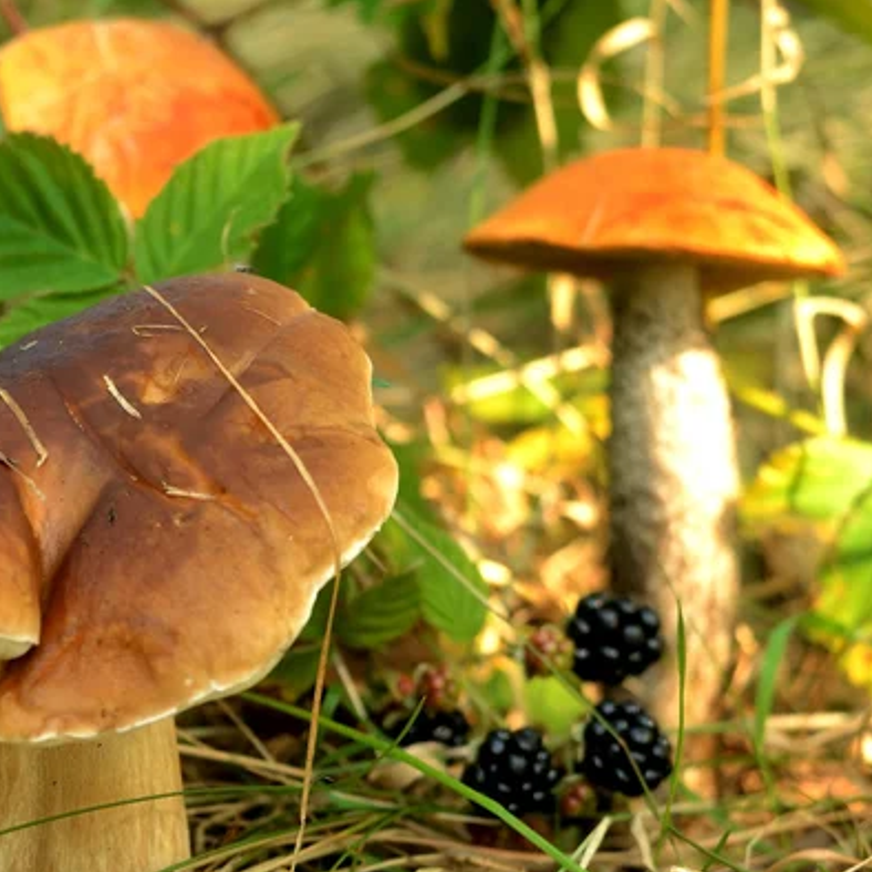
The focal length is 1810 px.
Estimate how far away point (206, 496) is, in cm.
28.8
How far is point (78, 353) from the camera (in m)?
0.308
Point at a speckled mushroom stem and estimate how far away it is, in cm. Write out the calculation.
Location: (671, 481)
Endpoints: (654, 268), (693, 724)
Span in pixels = sqrt((693 - 654)^2 + (724 - 268)^2) = 458 px
True span: about 10.9 cm
Depth = focal length * true span / span in pixels = 1810 * 10.9 / 458 = 43.1 cm
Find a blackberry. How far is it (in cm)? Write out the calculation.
Location: (614, 638)
Endpoints: (567, 625), (660, 651)
Span in pixels = sqrt((660 - 567)^2 + (651 - 625)^2) = 97 px
True span: about 2.0 cm
Depth = focal length * true span / span in pixels = 1810 * 2.0 / 97 = 37.3 cm
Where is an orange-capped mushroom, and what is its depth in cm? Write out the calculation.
Location: (665, 366)
Endpoints: (647, 149), (700, 720)
Span in pixels = sqrt((700 - 647)^2 + (720 - 149)^2) = 573 px
True span: about 13.5 cm
Depth = focal length * true span / span in pixels = 1810 * 13.5 / 573 = 42.6 cm
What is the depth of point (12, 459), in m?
0.293
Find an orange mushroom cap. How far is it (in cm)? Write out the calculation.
Location: (660, 222)
Endpoints: (483, 222), (837, 248)
Span in pixels = sqrt((837 - 483)^2 + (248 - 222)^2) = 355 px
True span: about 7.8 cm
Depth = focal length * true span / span in pixels = 1810 * 7.8 / 355 = 39.8 cm
